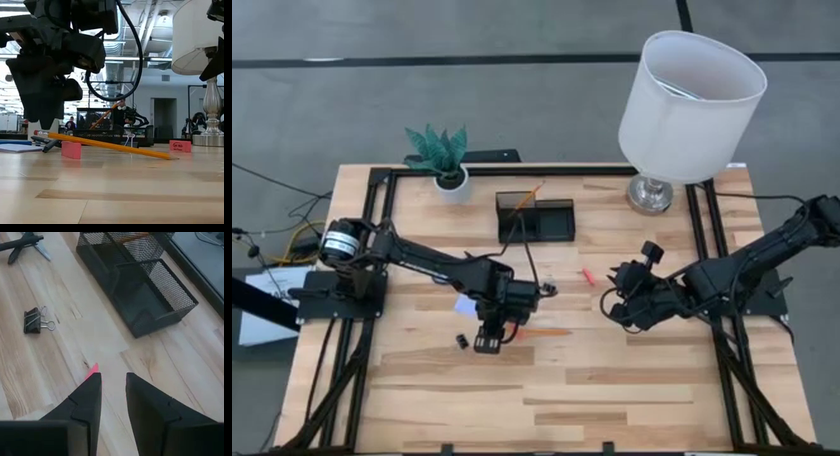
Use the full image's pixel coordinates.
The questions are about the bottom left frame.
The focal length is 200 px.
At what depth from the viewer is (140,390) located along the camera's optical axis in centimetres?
8.4

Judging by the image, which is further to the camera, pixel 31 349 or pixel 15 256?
pixel 15 256

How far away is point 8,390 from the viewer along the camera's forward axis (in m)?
0.213

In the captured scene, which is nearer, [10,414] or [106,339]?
[10,414]

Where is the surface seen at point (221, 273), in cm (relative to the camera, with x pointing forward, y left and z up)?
(228.4, -118.4, 76.6)

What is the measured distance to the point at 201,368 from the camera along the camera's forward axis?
1.076 feet

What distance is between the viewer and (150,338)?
0.323m

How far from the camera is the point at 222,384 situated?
32.7 cm

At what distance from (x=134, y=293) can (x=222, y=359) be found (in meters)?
0.186

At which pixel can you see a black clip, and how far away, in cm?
(33,320), 25.4 cm

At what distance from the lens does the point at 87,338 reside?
0.282 metres

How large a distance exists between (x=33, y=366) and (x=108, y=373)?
96mm

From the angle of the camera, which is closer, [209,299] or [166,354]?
[166,354]

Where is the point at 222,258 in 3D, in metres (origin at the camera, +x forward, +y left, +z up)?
(2.457, -1.282, 0.999)

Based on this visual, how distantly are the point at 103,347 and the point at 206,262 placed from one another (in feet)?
8.051

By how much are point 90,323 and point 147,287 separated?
14.7 centimetres

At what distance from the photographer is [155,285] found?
379mm

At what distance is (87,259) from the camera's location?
0.347 m
